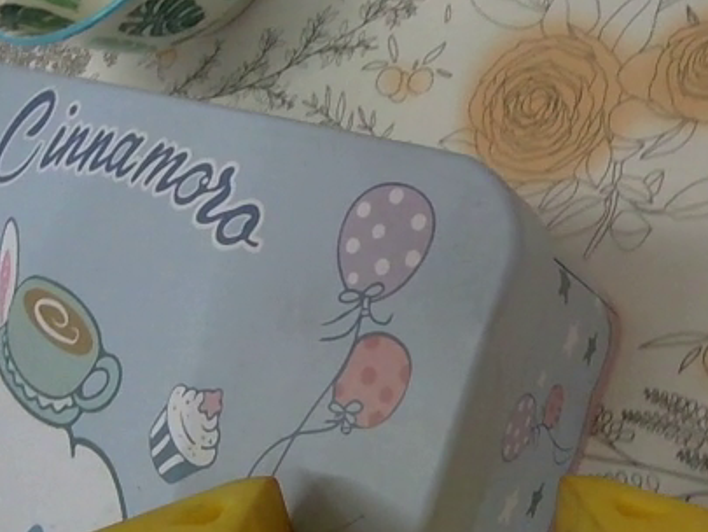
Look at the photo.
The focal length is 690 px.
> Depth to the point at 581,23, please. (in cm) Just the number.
17.1
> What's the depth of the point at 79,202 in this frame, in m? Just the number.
0.137
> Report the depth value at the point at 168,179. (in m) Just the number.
0.125
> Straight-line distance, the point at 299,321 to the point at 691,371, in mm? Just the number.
88
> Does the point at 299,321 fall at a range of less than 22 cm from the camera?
yep
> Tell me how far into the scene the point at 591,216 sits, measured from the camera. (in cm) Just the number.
15.7
